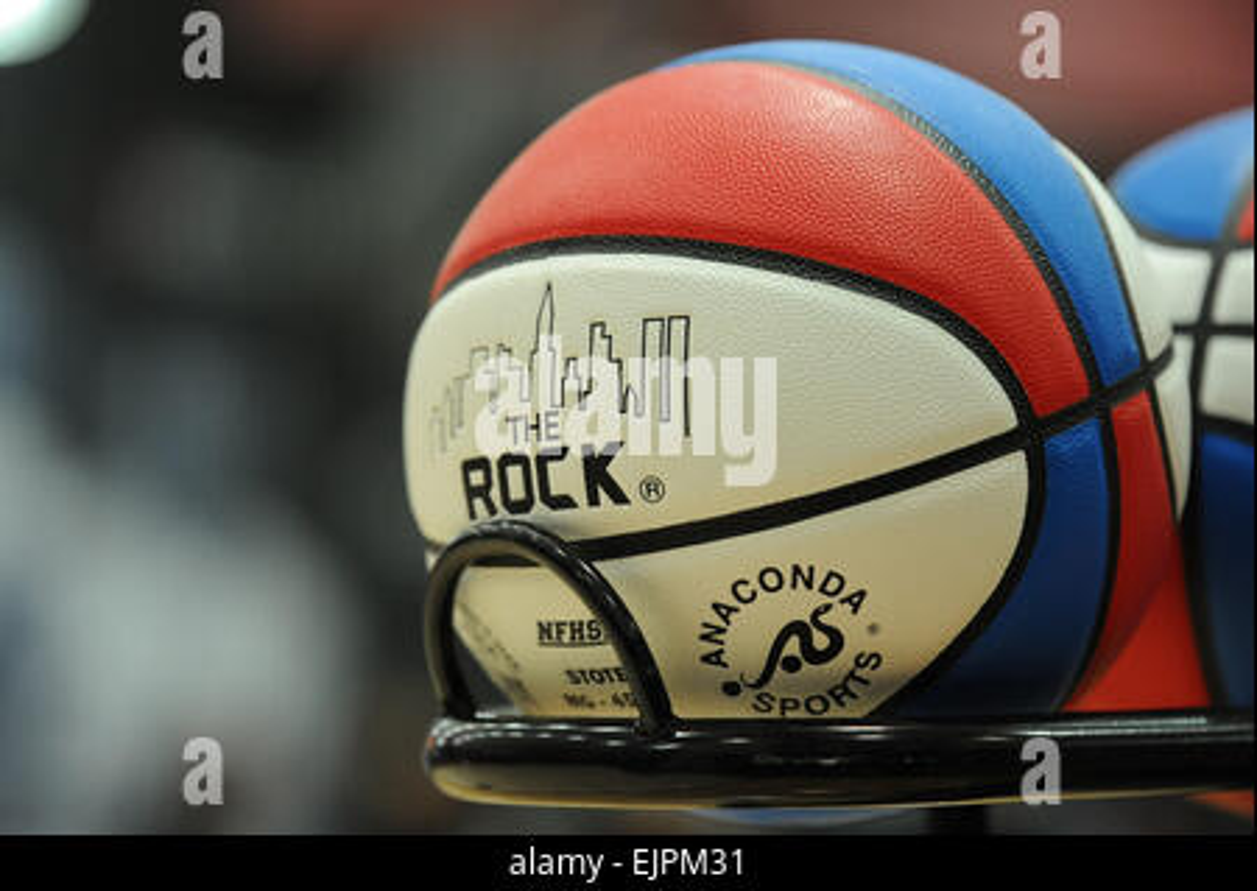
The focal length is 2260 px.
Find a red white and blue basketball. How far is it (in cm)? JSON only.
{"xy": [875, 395], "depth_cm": 67.8}
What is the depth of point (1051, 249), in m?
0.71
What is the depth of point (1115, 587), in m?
0.71
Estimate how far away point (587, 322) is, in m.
0.70
